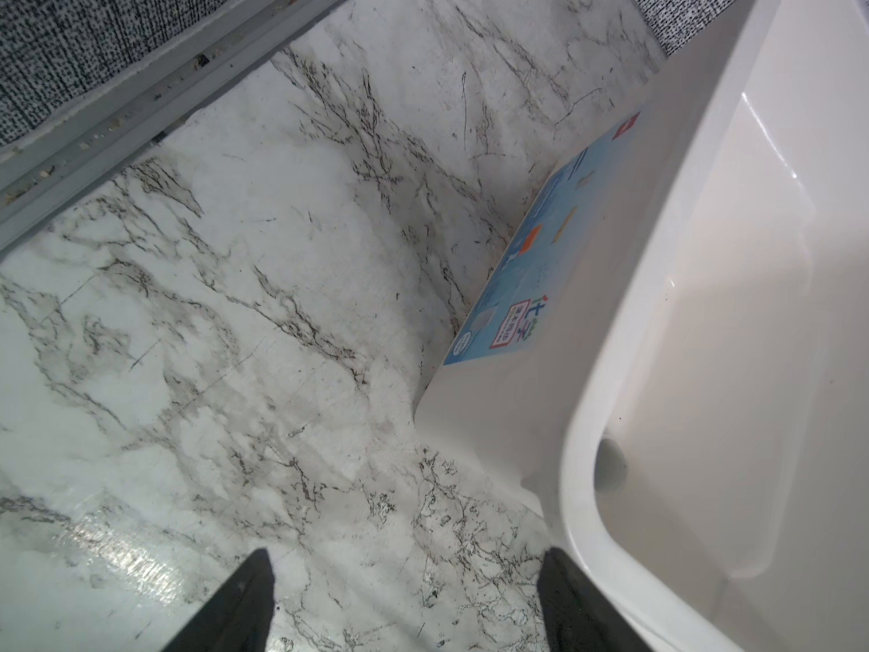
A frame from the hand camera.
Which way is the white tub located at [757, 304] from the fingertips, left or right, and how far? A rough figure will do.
About 30 centimeters to the right.
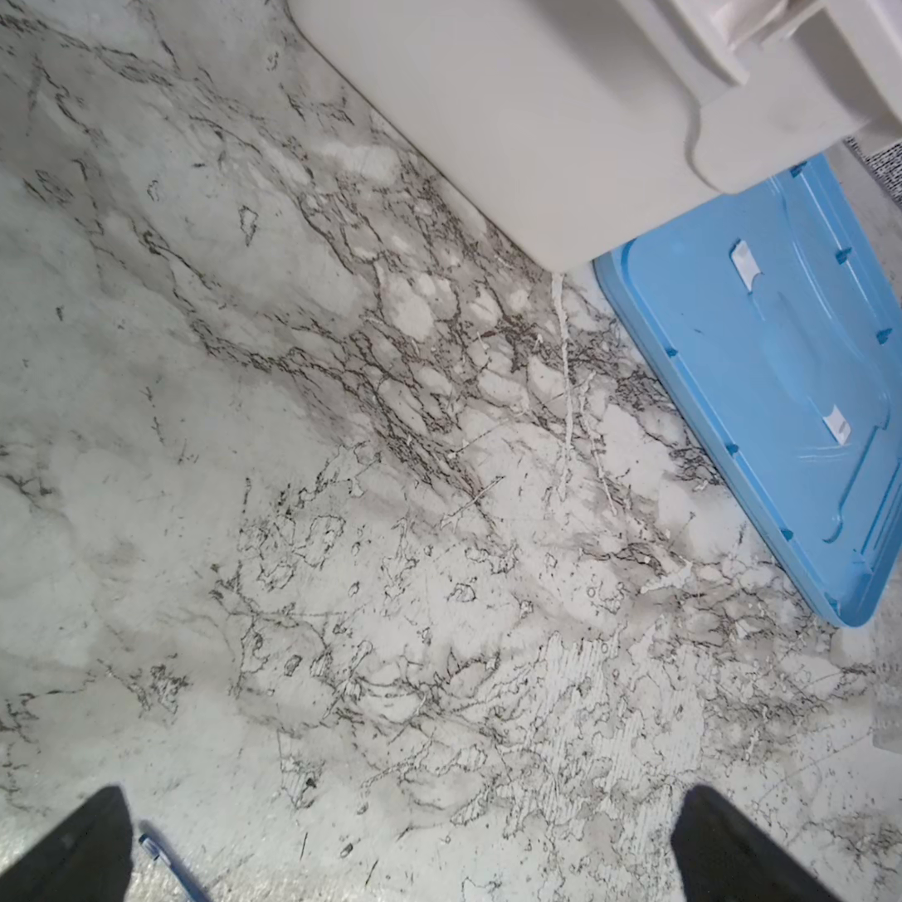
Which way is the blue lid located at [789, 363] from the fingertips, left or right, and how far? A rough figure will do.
About 29 centimeters to the right.
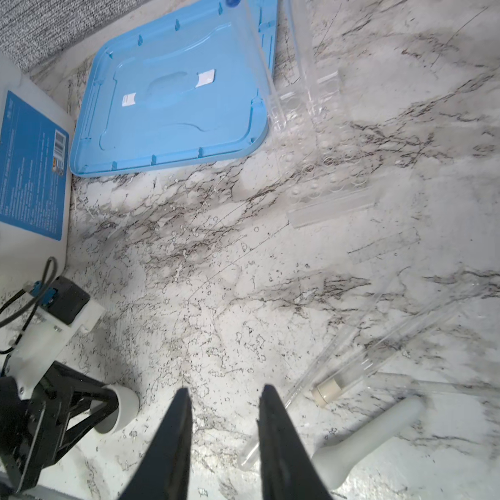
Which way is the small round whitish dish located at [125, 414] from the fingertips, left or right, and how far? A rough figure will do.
About 10 centimeters to the left.
